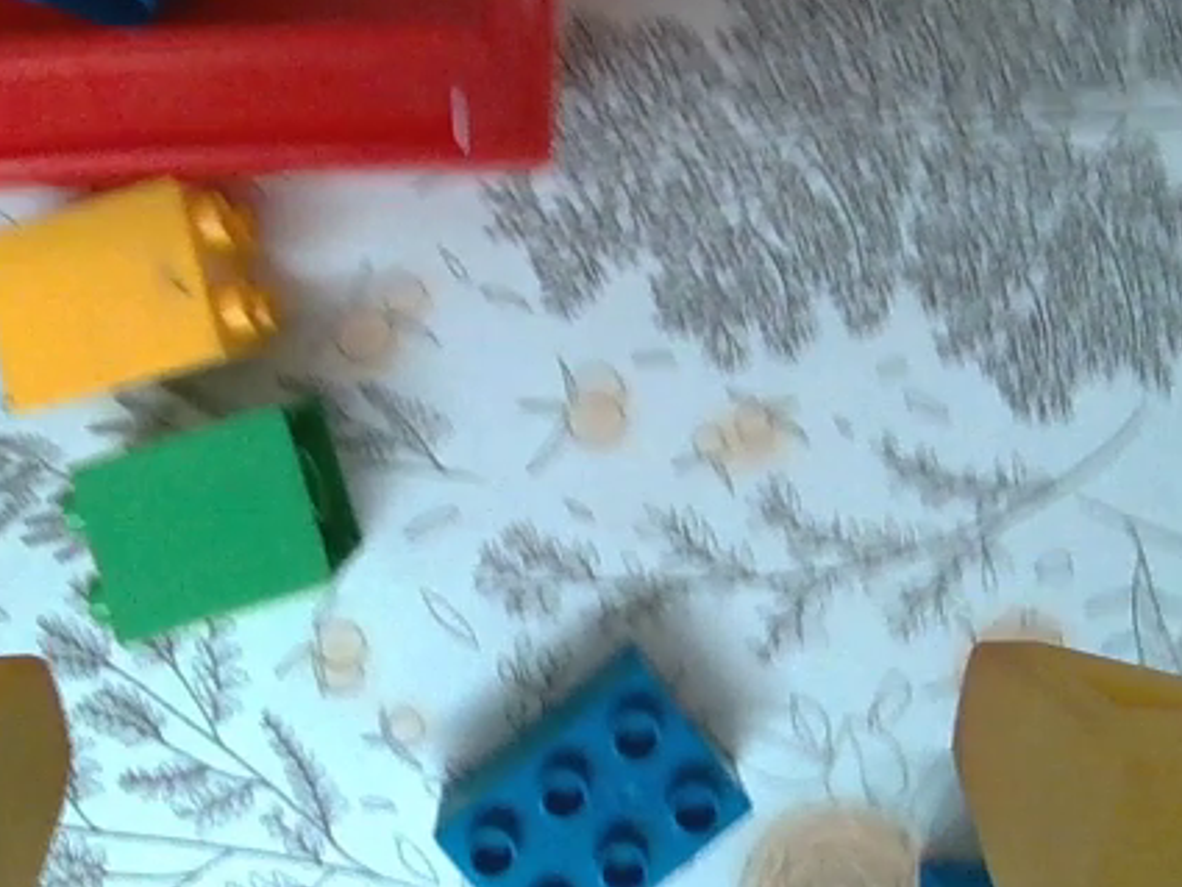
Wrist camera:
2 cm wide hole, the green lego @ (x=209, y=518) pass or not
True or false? False
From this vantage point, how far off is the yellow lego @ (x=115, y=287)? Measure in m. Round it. 0.18 m
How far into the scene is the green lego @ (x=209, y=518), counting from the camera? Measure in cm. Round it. 18 cm
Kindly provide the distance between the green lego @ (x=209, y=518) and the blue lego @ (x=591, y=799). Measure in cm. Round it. 8 cm
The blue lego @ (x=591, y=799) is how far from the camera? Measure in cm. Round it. 19 cm
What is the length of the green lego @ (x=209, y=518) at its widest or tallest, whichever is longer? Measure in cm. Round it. 5 cm
